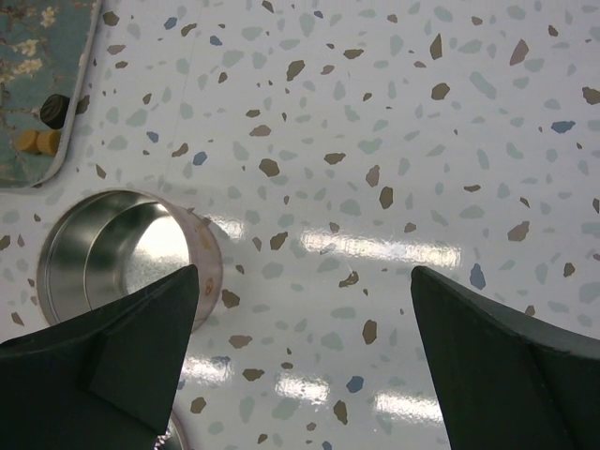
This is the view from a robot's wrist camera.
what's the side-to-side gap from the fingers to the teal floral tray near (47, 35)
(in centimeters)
Maybe 28.3 centimeters to the left.
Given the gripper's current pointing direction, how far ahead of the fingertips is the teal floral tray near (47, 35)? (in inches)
About 13.2 inches, forward only.
